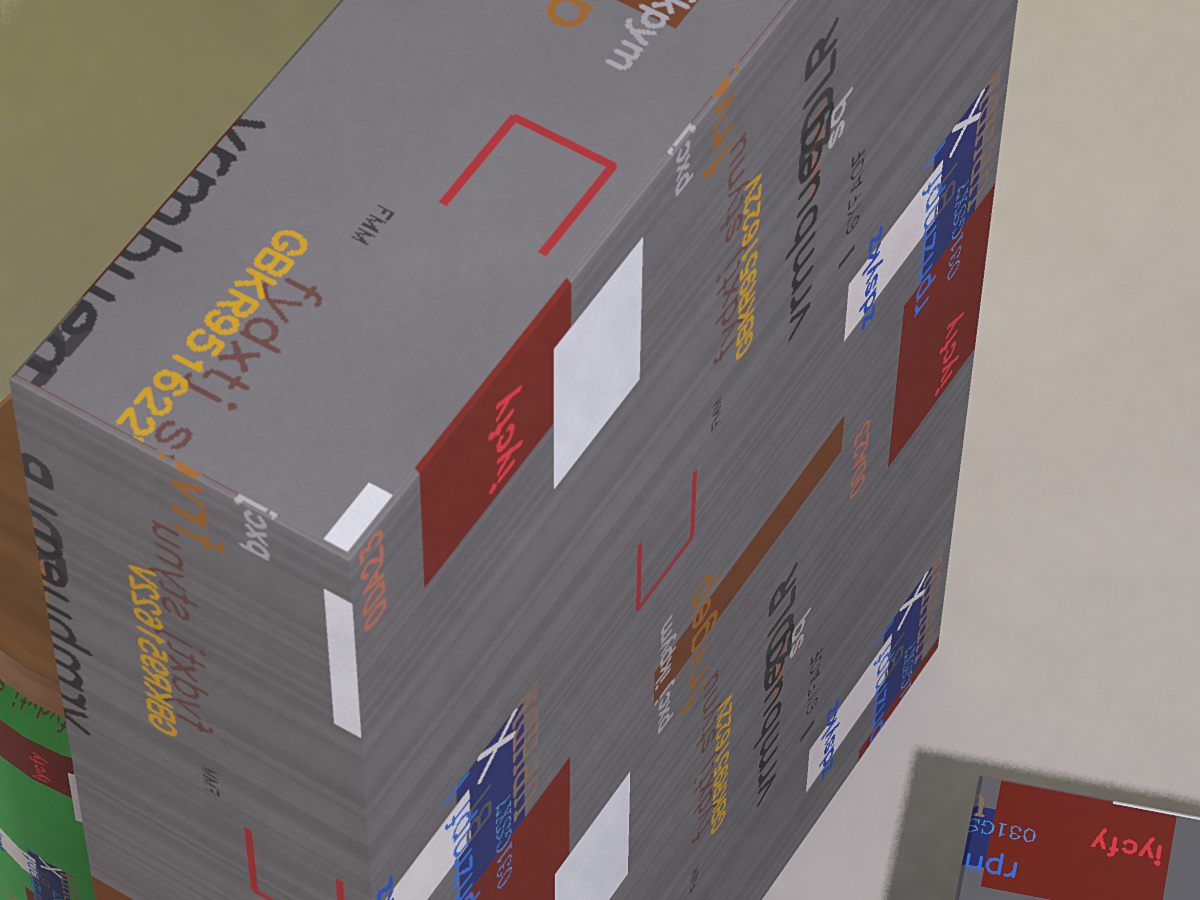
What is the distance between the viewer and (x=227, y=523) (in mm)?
631

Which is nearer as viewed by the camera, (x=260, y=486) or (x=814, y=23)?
(x=260, y=486)

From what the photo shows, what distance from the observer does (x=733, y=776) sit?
0.848 meters

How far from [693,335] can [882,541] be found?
168mm

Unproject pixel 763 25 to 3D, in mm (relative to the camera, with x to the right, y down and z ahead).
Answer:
(24, -62, 674)

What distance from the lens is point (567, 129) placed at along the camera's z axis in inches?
26.06

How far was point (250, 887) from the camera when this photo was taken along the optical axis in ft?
2.348

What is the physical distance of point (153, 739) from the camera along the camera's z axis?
0.696 metres

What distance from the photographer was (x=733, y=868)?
2.886 feet

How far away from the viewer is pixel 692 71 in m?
0.668

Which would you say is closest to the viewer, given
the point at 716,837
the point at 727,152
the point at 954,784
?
the point at 727,152

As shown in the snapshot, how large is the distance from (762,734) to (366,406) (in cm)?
23.6

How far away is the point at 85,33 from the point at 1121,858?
329mm

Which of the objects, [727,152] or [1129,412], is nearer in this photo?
[727,152]

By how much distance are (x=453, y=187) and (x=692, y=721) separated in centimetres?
17.7

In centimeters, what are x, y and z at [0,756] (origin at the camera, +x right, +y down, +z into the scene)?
(-10.9, 5.6, 83.3)

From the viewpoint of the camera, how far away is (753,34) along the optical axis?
2.207ft

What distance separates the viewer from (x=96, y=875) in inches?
29.40

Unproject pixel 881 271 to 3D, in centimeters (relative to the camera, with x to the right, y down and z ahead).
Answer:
(4.8, -3.1, 78.2)

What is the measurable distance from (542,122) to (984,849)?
0.814 feet

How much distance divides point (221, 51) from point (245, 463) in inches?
16.68

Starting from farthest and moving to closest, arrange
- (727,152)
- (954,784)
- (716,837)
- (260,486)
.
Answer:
(954,784), (716,837), (727,152), (260,486)

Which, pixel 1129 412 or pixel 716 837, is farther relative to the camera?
pixel 1129 412
